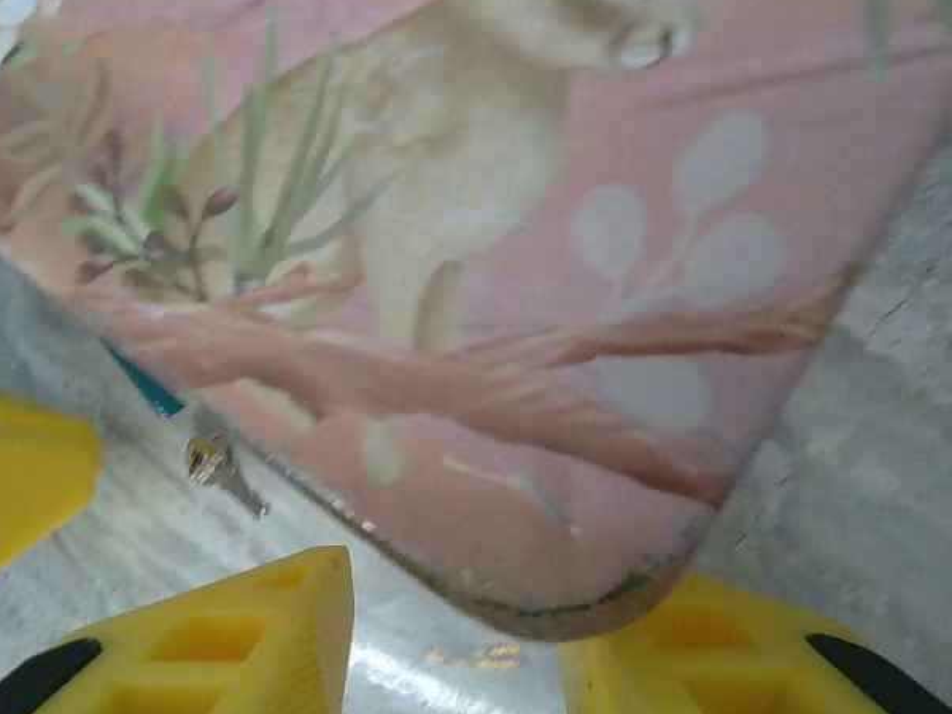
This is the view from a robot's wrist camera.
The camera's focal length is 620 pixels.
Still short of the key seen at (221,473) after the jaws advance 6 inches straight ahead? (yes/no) No
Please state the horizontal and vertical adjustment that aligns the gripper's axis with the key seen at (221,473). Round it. Left: 6 centimeters, then down: 3 centimeters
